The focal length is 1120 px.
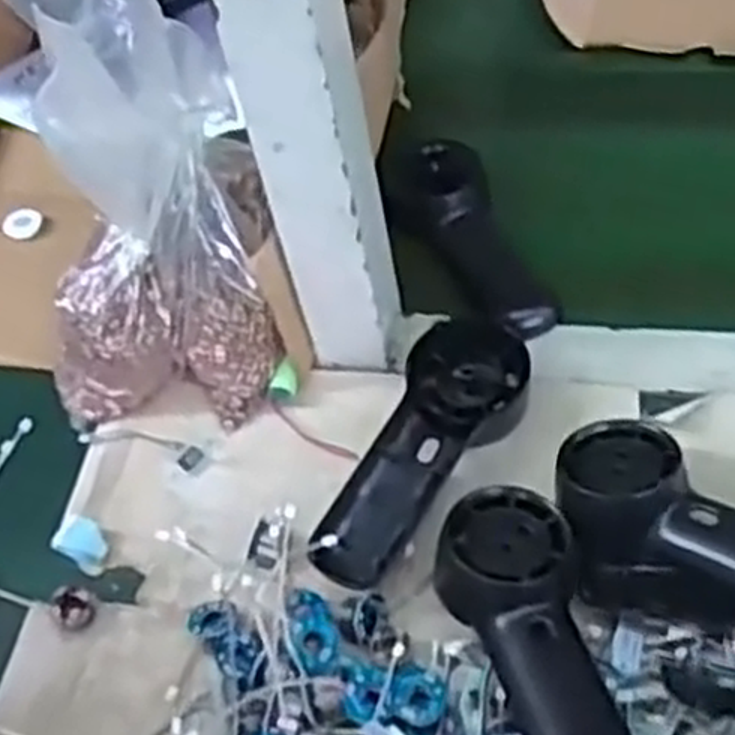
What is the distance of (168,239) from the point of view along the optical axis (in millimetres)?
539

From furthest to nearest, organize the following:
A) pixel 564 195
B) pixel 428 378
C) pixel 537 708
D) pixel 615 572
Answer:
pixel 564 195
pixel 428 378
pixel 615 572
pixel 537 708

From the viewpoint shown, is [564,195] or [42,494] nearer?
[42,494]

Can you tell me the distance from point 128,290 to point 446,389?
16.3 centimetres

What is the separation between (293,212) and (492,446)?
0.495 feet

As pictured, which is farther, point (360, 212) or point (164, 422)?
point (164, 422)

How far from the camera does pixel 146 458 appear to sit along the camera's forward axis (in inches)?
23.46

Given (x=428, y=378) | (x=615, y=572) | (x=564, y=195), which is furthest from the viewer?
(x=564, y=195)

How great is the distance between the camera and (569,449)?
51.7 centimetres

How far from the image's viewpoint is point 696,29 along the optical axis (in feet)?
2.38

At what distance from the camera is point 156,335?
22.56 inches

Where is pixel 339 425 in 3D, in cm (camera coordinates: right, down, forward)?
(-1.4, 2.9, 57.8)

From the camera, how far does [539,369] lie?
58.2cm

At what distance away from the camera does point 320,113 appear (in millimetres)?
458

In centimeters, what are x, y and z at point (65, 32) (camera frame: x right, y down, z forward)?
(-14.3, -16.0, 53.4)

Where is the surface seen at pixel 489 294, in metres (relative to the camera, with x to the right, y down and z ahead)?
(0.069, -0.041, 0.623)

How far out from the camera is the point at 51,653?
540 mm

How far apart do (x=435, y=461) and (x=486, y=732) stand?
13.1 centimetres

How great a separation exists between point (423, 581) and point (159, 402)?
184mm

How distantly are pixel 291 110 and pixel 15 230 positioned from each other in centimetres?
31.3

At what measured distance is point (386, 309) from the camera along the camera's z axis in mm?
581

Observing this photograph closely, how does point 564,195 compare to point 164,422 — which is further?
point 564,195

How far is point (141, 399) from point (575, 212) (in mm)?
274
